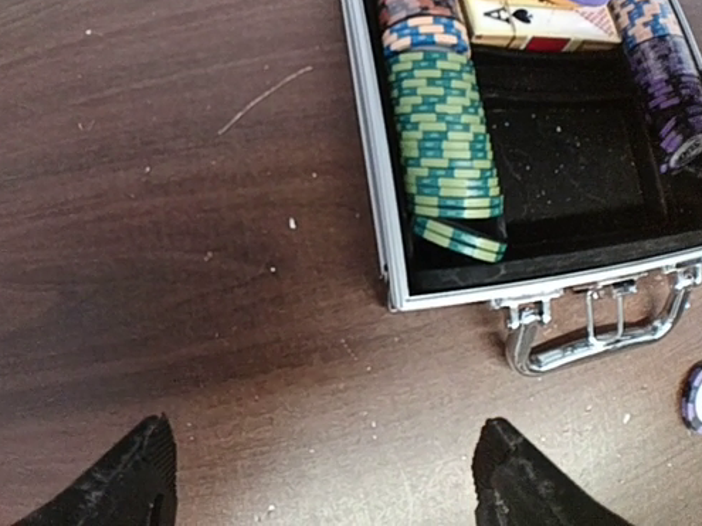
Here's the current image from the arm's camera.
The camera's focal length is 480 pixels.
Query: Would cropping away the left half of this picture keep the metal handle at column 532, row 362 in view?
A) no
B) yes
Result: B) yes
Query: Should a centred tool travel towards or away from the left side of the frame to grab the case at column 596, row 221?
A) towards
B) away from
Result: B) away from
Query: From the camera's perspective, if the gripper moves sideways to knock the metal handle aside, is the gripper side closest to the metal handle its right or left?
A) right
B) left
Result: A) right
